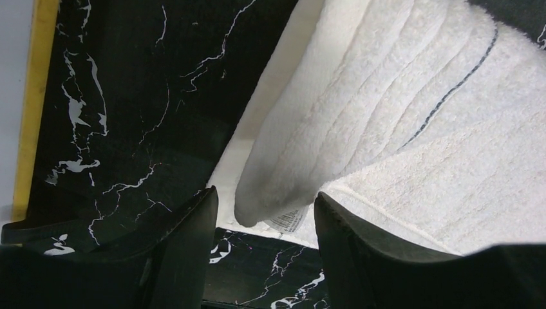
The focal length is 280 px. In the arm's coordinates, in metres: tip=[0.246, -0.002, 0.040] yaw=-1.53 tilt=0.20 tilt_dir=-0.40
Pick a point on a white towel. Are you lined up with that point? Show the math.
White towel: at (404, 121)
Going straight down, the gripper lands at: (263, 179)
Gap right in the image ≈ 0.076 m
Gap up in the image ≈ 0.031 m
Image right, in the arm's axes = (cos(yaw), sin(yaw)) = (cos(-1.53), sin(-1.53)) = (0.041, -0.999)
Image up, in the arm's axes = (-sin(yaw), cos(yaw)) = (0.999, 0.041)
Move = gap right × image right + gap up × image up = 0.076 × (0.041, -0.999) + 0.031 × (0.999, 0.041) = (0.034, -0.075) m
Goal = tip + move = (0.246, -0.002) + (0.034, -0.075) = (0.280, -0.077) m
Length of the move = √(0.034² + (-0.075)²) = 0.082 m
Lined up (within 0.02 m)? 0.082 ≥ 0.02, so no
